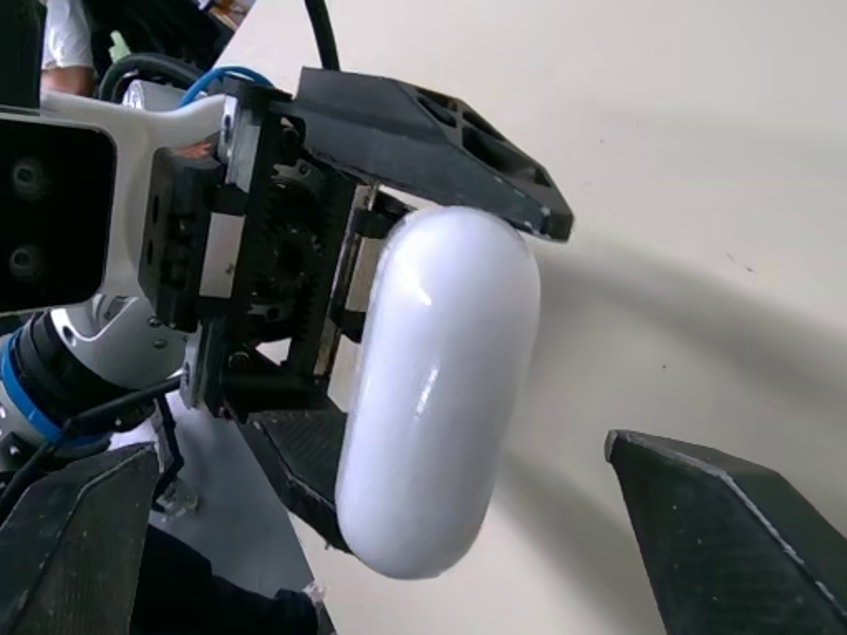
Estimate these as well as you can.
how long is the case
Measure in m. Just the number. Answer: 0.049
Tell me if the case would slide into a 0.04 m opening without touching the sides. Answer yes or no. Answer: Yes
